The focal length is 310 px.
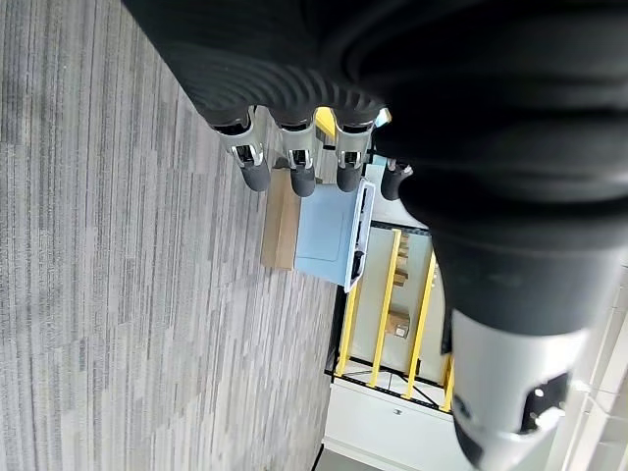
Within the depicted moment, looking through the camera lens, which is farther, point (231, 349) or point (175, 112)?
point (231, 349)

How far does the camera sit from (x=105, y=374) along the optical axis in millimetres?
754

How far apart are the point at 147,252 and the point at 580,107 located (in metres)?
0.887

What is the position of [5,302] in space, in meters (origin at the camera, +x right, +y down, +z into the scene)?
(-0.563, 0.088, 0.543)

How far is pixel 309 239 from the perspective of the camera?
4.076 feet

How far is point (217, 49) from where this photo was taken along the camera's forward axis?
8.0cm

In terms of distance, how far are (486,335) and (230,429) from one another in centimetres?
157.6

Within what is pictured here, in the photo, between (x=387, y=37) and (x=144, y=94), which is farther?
(x=144, y=94)

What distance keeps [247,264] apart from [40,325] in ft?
2.256

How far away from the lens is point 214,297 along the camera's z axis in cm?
107.6

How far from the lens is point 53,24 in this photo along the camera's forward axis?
50.4 centimetres

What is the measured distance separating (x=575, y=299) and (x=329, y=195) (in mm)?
1150

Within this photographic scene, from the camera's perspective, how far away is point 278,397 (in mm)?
1854

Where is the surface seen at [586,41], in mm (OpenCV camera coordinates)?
(42, -33, 47)

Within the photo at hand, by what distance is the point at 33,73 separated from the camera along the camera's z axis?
19.72 inches

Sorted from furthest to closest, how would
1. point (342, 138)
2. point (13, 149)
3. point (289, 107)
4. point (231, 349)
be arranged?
point (231, 349), point (13, 149), point (342, 138), point (289, 107)

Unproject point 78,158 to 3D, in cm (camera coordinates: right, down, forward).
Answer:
(-47.1, -18.5, 59.8)

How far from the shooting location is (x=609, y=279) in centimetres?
6.6

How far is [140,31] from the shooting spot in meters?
0.639

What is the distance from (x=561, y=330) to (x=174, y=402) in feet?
3.846

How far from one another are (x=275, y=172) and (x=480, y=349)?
1257 mm

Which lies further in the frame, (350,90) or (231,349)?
(231,349)

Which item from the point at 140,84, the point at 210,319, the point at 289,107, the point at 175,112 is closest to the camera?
the point at 289,107
